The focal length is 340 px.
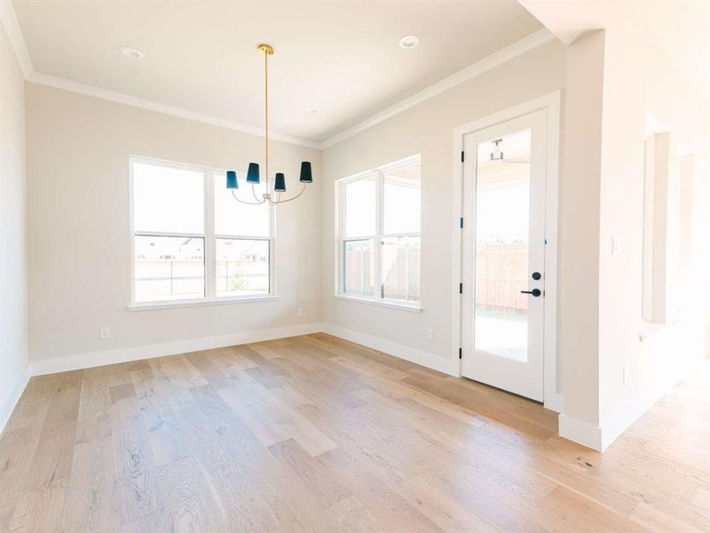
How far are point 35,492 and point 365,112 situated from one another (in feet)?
14.1

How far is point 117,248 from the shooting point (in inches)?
151

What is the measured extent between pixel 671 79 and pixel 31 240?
5.98m

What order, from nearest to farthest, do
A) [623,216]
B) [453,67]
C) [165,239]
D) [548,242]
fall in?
[623,216] → [548,242] → [453,67] → [165,239]

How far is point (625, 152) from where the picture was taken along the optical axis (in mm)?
2273

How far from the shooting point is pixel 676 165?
3.12 metres

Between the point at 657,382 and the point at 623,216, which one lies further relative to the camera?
the point at 657,382

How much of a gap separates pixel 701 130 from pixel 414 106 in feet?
9.49

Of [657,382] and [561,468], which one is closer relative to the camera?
[561,468]

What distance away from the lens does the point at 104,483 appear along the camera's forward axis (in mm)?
1819

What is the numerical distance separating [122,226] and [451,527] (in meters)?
4.17

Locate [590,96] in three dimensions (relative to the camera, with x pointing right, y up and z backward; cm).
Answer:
(145, 105, -211)

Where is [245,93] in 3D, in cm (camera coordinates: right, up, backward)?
(-119, 188, -372)

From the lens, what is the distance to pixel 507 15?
8.19 ft

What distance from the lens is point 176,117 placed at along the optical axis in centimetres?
416

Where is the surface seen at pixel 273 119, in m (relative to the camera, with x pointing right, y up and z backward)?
(-1.05, 1.89, -4.41)

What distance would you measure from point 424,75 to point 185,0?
2092mm

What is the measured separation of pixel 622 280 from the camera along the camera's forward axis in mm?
2330

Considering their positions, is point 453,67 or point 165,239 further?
point 165,239

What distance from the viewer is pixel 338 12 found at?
8.21ft

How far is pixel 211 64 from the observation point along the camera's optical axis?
10.3 feet

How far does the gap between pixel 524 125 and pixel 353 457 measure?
2.83m

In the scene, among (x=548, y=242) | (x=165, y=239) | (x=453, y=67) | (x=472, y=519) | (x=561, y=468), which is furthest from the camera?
(x=165, y=239)
